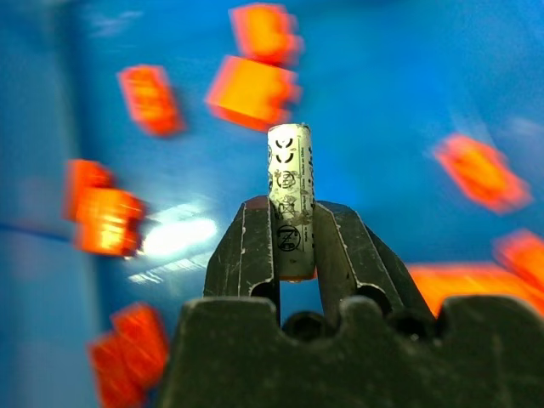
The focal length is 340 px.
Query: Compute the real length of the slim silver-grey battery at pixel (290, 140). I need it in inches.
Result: It measures roughly 1.9 in.
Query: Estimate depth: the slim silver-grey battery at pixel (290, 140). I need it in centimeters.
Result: About 10.4 cm from the camera.
